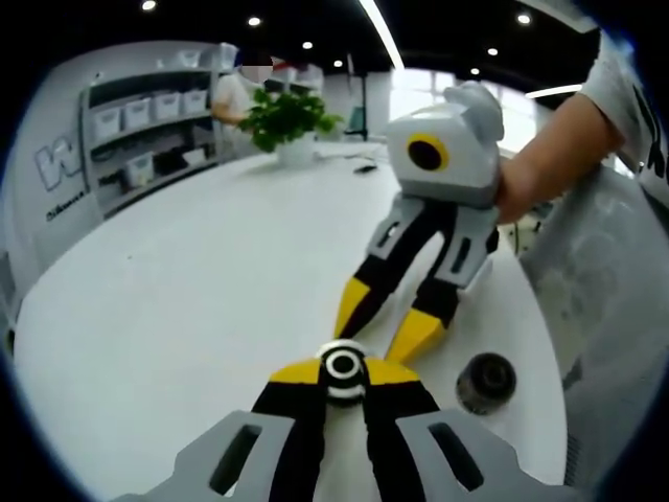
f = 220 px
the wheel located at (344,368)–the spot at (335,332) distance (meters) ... 0.035
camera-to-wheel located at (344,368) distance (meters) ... 0.118
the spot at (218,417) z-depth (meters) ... 0.098
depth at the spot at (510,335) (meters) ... 0.143
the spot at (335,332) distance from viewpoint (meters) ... 0.150
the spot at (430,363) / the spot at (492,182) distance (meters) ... 0.129
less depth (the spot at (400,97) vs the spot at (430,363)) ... spot at (430,363)
